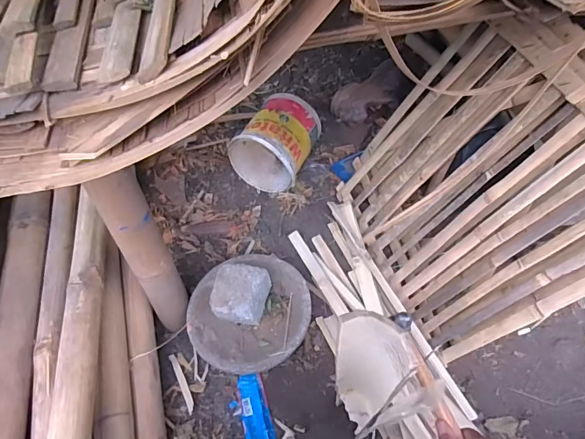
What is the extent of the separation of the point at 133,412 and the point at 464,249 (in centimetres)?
65.9

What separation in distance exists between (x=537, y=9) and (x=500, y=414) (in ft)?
2.23

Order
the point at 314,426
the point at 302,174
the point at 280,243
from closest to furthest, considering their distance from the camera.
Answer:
the point at 314,426 < the point at 280,243 < the point at 302,174

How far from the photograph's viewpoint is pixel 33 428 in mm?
672

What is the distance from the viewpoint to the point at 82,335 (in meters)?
0.71

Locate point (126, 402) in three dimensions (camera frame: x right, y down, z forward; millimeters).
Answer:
(-293, 323, 750)

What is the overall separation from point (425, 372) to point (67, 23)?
53.4 cm

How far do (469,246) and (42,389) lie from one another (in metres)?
0.76

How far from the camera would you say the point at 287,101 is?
41.39 inches

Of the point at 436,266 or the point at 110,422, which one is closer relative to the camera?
the point at 110,422

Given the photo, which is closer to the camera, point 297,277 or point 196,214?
point 297,277

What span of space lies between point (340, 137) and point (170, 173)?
0.48 meters

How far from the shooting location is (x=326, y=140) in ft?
3.98

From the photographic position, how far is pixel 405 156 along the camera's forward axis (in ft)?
2.94

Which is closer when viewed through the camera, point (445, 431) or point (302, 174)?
point (445, 431)

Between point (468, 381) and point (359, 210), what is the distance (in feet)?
1.38

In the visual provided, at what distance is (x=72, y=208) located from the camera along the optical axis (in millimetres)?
929

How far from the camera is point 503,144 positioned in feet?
2.39

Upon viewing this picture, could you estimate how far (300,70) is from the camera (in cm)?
138.2

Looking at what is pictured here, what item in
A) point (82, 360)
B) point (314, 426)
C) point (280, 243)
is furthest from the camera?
point (280, 243)

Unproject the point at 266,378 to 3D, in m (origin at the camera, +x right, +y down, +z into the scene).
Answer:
(-0.050, 0.310, 0.832)

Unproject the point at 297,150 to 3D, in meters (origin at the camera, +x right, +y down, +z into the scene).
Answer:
(0.011, -0.165, 1.013)

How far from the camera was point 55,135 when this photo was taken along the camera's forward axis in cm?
32.9
